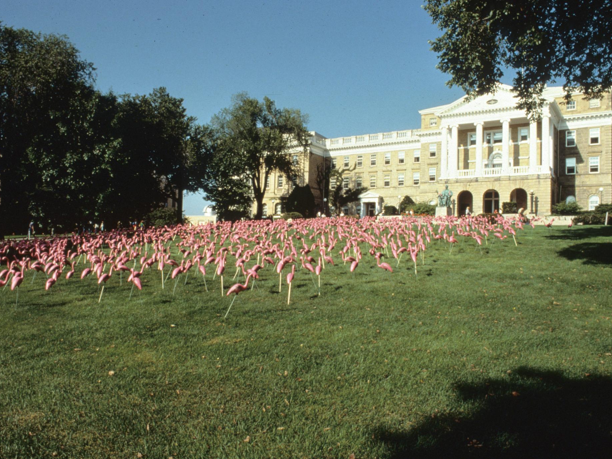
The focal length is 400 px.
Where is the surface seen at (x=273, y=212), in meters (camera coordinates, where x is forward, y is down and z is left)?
(59.65, -2.53, 4.76)

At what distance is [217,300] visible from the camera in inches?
314

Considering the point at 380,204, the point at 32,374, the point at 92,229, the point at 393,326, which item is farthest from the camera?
the point at 380,204

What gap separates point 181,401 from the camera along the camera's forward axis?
13.2 ft

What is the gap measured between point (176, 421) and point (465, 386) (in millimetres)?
2974

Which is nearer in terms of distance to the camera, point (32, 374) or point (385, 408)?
point (385, 408)

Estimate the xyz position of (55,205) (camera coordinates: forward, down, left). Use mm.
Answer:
(22373, -1353, 13902)

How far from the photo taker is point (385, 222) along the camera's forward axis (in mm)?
22898

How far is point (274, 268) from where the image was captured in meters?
11.3

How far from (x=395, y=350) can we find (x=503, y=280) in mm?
5716

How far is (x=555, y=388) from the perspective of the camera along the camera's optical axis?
425cm

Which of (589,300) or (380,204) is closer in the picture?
(589,300)

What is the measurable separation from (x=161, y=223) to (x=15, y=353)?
30.1 metres

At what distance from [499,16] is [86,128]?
20.9 m

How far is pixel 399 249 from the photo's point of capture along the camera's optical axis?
424 inches

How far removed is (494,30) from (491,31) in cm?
20

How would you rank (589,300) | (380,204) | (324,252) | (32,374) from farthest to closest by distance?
(380,204), (324,252), (589,300), (32,374)

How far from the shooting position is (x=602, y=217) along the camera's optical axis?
90.9ft

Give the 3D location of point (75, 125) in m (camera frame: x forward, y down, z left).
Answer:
(22.41, -5.76, 12.82)

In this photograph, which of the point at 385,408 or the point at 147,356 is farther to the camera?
the point at 147,356

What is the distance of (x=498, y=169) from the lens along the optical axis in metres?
42.8

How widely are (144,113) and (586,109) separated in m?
47.4

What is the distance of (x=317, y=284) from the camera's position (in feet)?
30.4
